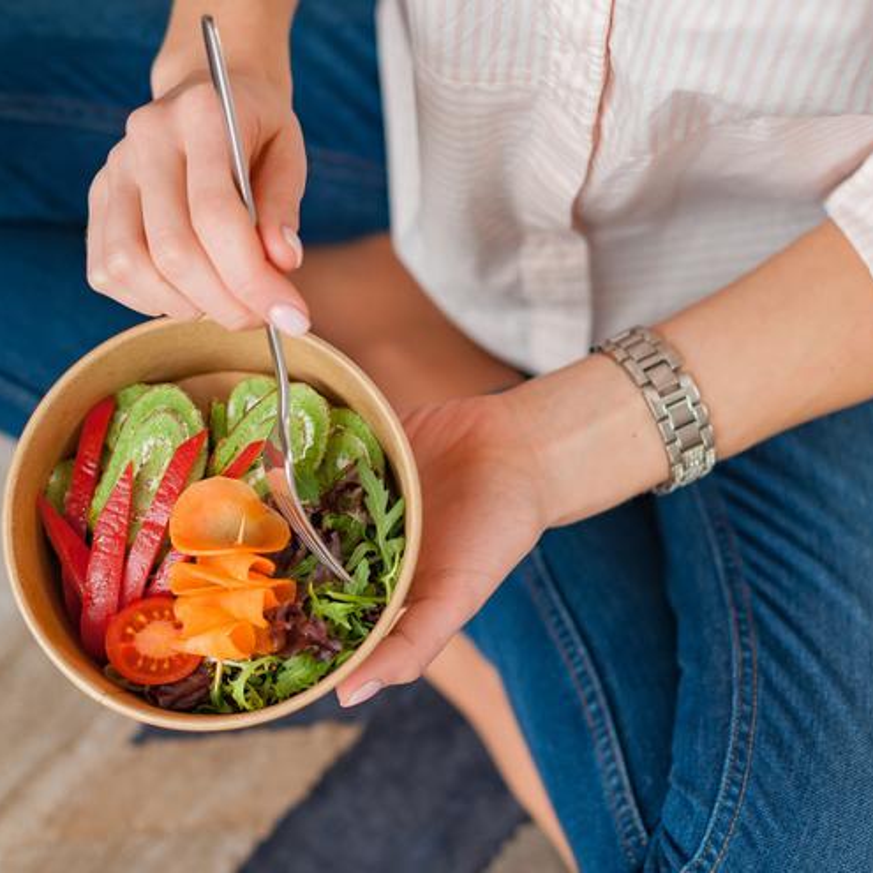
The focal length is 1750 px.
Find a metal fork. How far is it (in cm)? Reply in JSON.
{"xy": [277, 440], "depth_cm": 61.2}
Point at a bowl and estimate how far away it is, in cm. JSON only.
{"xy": [177, 365], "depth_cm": 64.2}
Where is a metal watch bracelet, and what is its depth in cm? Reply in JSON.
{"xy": [667, 402], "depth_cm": 68.7}
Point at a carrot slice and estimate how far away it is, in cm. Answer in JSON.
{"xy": [224, 521], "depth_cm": 59.6}
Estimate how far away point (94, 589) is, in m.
0.611
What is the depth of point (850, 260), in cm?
67.9
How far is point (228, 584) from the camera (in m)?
0.579
